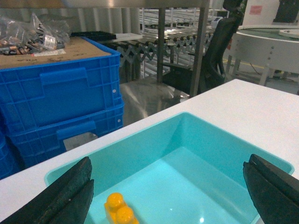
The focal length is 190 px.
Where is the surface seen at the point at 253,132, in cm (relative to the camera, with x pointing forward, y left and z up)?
(56.6, -29.7, -4.7)

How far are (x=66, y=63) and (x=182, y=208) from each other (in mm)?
414

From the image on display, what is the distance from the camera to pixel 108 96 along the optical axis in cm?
56.7

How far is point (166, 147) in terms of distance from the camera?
450 millimetres

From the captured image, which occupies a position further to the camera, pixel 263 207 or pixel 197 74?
pixel 197 74

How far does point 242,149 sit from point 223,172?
7.9cm

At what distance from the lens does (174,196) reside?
14.30 inches

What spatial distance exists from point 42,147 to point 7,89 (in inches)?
7.01

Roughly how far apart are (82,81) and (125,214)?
0.362 m

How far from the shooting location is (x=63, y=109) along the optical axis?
50.8cm

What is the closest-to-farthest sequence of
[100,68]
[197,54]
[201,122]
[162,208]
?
1. [162,208]
2. [201,122]
3. [100,68]
4. [197,54]

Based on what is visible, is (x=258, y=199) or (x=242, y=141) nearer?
(x=258, y=199)

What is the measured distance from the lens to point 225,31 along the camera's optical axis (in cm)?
129.6

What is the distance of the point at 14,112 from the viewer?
447 millimetres

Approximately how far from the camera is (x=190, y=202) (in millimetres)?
353

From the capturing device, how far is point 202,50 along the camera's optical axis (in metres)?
1.211

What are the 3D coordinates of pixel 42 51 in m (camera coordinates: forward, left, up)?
(0.608, 0.362, 0.211)
